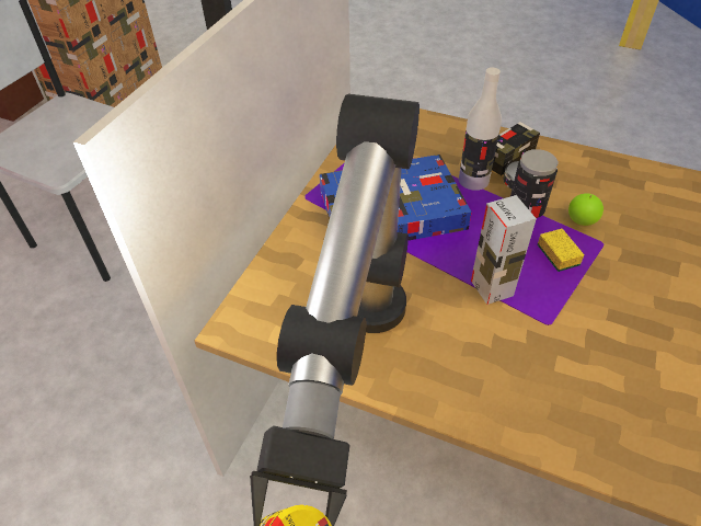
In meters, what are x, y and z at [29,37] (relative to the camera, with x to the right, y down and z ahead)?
(-1.097, -0.768, 2.056)

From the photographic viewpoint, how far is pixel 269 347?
46.56 inches

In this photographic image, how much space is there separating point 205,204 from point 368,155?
0.460 metres

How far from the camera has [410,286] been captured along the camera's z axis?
50.49 inches

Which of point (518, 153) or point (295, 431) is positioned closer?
point (295, 431)

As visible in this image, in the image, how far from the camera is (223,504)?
1680mm

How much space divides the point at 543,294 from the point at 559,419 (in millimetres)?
285

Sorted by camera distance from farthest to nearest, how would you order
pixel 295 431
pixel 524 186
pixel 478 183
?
pixel 478 183, pixel 524 186, pixel 295 431

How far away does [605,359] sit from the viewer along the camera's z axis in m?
1.153

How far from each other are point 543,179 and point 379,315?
0.480 meters

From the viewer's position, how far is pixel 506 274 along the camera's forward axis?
118.8 centimetres

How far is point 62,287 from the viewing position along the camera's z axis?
87.49 inches

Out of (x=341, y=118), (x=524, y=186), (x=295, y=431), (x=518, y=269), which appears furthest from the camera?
(x=524, y=186)

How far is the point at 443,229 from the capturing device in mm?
1369

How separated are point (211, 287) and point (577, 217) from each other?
33.07 inches

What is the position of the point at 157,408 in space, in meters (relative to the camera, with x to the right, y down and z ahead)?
(-0.605, 0.454, 1.884)

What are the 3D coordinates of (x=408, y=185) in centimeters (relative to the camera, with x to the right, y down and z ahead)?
(13.5, -18.1, 141.1)

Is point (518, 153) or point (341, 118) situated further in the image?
point (518, 153)

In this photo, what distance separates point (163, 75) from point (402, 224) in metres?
0.583

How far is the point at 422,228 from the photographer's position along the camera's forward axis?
1350 mm

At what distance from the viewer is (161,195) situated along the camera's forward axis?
1.073 meters

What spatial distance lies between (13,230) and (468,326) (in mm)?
2023
